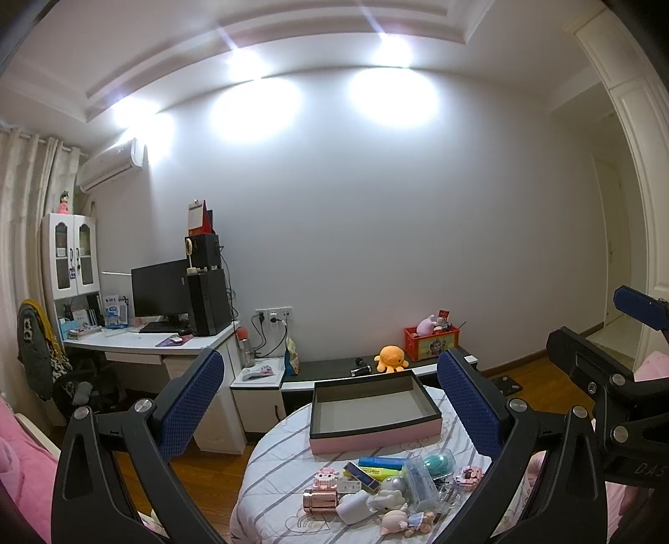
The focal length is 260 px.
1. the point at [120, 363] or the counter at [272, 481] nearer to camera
the counter at [272, 481]
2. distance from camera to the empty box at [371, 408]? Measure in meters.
0.597 meters
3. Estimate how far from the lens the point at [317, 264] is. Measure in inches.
64.5 inches
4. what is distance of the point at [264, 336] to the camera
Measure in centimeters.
165.9 centimeters
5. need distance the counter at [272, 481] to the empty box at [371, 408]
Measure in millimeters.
322 millimeters
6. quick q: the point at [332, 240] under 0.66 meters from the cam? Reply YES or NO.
NO
